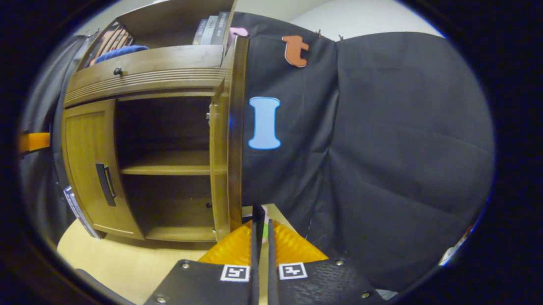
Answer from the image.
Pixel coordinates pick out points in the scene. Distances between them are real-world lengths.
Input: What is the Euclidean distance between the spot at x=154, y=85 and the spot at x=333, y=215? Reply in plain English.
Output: I get 122.3 centimetres.
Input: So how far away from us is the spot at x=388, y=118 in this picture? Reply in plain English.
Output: 62.5 centimetres.
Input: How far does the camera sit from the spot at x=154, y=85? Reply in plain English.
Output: Roughly 27.0 centimetres.
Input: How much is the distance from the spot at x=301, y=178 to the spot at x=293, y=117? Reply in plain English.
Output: Roughly 44.4 centimetres.
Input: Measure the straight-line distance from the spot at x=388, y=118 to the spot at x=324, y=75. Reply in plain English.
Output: About 51.6 centimetres, straight-line.
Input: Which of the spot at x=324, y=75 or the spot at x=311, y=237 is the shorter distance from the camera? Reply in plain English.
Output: The closer one is the spot at x=324, y=75.
